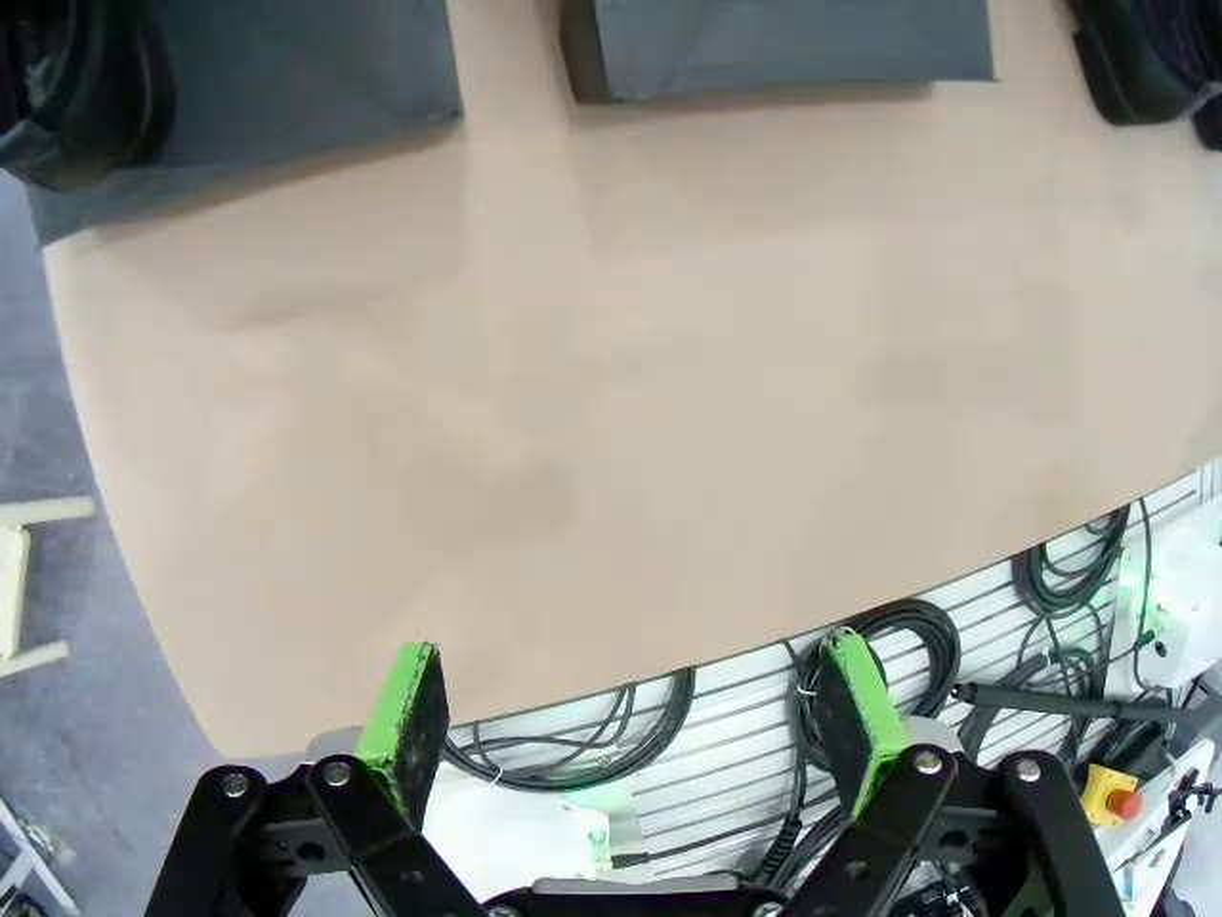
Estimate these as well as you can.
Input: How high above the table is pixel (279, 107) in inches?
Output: 2.6 in
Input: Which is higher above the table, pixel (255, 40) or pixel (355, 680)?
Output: pixel (255, 40)
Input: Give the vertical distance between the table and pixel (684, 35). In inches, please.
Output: 2.6 in
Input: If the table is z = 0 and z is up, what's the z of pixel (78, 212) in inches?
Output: 2.6 in
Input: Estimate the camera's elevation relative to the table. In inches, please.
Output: 13.8 in
